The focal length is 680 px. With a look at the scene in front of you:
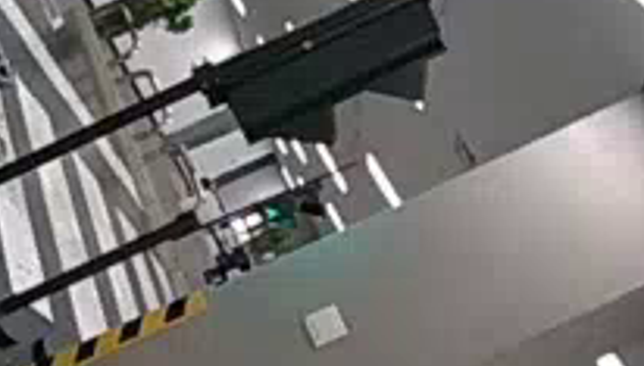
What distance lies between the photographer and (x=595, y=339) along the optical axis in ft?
8.722

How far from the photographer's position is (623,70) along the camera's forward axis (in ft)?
9.510

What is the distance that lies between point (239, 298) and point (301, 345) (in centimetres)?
30.5

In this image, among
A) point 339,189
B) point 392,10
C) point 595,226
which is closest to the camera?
point 392,10

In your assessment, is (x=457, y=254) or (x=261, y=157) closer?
(x=457, y=254)

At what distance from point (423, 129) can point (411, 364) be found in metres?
3.426

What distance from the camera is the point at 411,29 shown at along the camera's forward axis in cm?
220.1

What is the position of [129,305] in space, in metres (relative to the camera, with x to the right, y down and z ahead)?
(-1.389, 0.880, 4.741)

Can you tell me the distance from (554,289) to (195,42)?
672.4cm

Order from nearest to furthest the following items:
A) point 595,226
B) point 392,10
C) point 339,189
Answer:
point 392,10 < point 595,226 < point 339,189

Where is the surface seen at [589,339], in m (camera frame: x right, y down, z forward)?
(0.982, 0.584, 2.617)

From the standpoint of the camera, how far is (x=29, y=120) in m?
4.558

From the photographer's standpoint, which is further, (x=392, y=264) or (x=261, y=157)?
(x=261, y=157)

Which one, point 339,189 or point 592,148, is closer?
point 592,148

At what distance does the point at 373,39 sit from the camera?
2197mm

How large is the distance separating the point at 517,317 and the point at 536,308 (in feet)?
0.228

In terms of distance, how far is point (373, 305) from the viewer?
2431 millimetres

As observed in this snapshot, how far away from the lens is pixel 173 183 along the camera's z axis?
9.230 meters

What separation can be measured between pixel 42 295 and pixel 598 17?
2507 millimetres

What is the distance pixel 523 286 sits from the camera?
2.398 meters

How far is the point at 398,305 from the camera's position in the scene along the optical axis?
2.420 m

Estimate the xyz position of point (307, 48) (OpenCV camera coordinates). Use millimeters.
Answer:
(-51, -425, 2192)

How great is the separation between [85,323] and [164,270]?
3.047 meters
